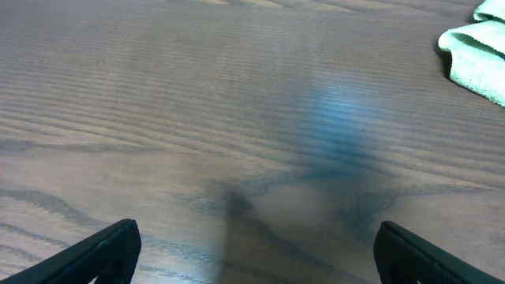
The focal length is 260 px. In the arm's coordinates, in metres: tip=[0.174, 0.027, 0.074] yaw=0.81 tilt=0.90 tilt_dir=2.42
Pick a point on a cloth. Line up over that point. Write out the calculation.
Cloth: at (474, 42)
Spot straight below the gripper: (258, 247)
Offset right in the image ≈ 0.190 m
Offset up in the image ≈ 0.166 m
Image right, in the arm's axes = (cos(yaw), sin(yaw)) = (cos(0.81), sin(0.81)) = (0.689, 0.724)
Image up, in the arm's axes = (-sin(yaw), cos(yaw)) = (-0.724, 0.689)
Move = offset right · image right + offset up · image up = 0.190 · (0.689, 0.724) + 0.166 · (-0.724, 0.689) = (0.011, 0.252) m
Target = tip + move = (0.174, 0.027) + (0.011, 0.252) = (0.185, 0.279) m
Length of the move = √(0.011² + 0.252²) = 0.252 m
Lined up already (within 0.02 m)? 0.252 ≥ 0.02, so no
